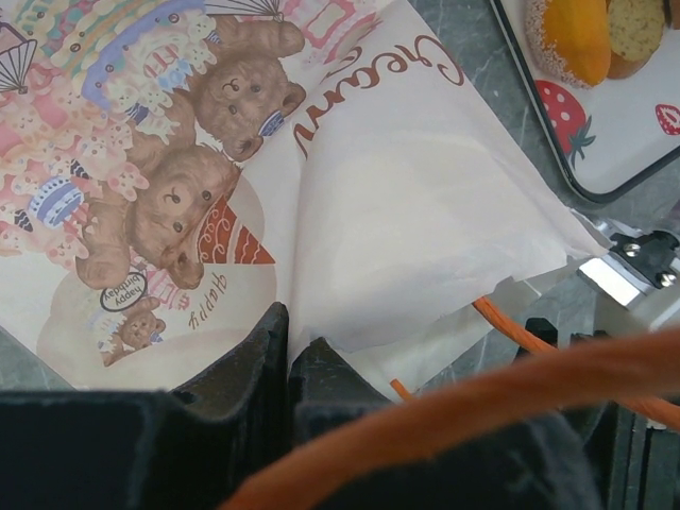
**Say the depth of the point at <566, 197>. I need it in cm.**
~42.7 cm.

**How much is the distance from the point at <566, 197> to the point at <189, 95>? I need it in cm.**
~33.7 cm.

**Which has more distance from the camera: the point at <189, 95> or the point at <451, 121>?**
The point at <189, 95>.

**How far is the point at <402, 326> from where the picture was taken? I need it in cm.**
~13.6 cm.

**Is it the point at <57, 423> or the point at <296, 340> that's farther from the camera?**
The point at <296, 340>.

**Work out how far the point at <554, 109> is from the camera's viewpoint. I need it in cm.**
~42.1 cm.

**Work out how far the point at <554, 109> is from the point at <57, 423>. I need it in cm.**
~46.5 cm.

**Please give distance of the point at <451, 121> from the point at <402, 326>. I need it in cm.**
~7.0 cm.

